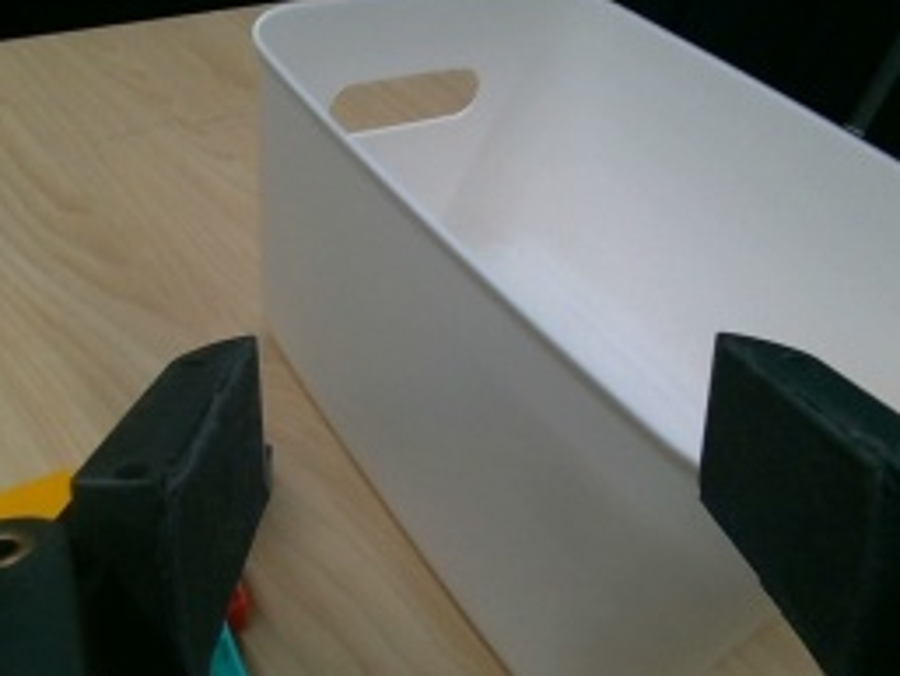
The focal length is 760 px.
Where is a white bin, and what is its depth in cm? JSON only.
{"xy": [527, 243], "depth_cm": 42.3}
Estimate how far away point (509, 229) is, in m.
0.423
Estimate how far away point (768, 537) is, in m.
0.082
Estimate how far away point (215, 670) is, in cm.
23.7
